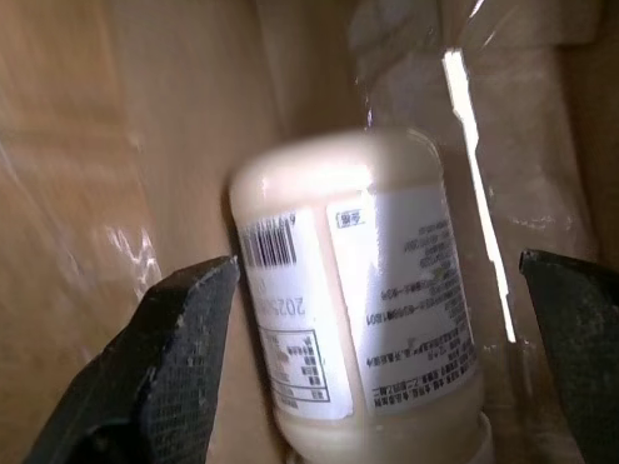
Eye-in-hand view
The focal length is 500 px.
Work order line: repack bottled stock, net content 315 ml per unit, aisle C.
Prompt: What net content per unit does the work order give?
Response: The work order gives a net content of 315 ml per unit.

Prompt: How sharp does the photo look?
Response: It is rather soft and a bit blurry, with bright glare on the shiny surfaces.

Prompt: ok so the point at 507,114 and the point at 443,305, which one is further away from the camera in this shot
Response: The point at 507,114

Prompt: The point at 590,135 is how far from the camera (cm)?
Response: 12.8 cm

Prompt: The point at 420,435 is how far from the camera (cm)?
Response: 10.9 cm

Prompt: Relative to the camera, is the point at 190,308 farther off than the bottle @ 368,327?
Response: No

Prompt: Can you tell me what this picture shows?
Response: A cream-colored bottle with white printed labels lies in what looks like a brown cardboard box with shiny clear tape, with dark gripper fingers on either side.

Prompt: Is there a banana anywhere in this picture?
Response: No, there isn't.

